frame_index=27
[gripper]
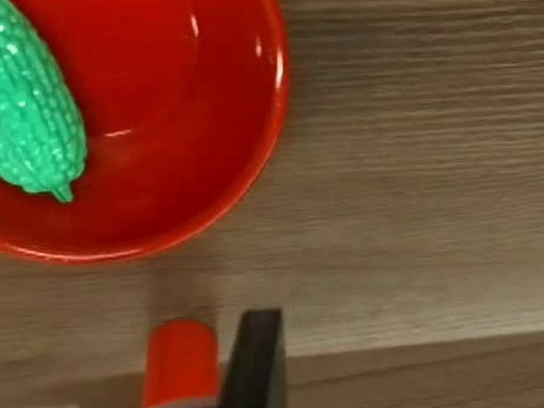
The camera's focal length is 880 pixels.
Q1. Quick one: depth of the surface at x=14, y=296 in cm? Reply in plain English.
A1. It's 42.1 centimetres away.

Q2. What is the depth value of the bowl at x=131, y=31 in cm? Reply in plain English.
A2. 37.2 centimetres from the camera.

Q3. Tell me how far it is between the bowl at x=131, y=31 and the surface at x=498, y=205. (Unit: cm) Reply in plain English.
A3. Roughly 18.4 centimetres.

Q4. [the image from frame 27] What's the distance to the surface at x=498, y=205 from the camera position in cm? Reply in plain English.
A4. Approximately 41.1 centimetres.

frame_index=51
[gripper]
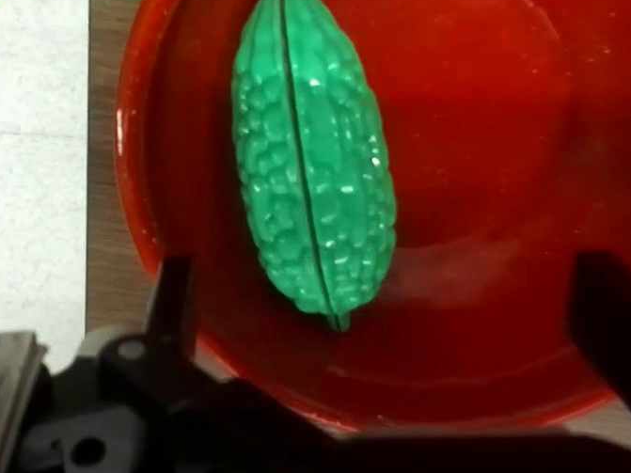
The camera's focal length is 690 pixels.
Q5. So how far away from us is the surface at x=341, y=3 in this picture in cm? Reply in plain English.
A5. 19.5 centimetres, roughly.

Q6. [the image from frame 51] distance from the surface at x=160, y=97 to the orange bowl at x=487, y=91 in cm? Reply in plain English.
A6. About 9.7 centimetres apart.

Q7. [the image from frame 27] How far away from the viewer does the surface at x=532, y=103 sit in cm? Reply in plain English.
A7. 39.0 centimetres or so.

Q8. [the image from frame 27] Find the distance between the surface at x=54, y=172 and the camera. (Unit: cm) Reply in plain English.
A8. Depth: 35.6 centimetres.

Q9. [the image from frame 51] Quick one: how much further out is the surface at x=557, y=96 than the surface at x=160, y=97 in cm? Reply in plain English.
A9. Something like 3.8 centimetres.

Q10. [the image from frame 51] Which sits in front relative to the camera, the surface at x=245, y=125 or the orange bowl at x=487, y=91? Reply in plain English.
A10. The surface at x=245, y=125 is nearer the lens.

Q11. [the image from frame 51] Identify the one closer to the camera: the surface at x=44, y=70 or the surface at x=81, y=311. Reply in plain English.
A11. The surface at x=44, y=70 sits closer.

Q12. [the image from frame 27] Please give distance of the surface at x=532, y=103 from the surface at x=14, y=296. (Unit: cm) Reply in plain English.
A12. Close to 25.5 centimetres.

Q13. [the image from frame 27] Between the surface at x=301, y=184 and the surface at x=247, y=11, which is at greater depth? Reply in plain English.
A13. That's the surface at x=301, y=184.

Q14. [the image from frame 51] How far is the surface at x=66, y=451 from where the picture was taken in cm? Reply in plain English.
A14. It's about 10.9 centimetres away.

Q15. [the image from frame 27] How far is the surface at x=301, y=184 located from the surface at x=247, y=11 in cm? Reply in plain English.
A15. Roughly 9.7 centimetres in a straight line.

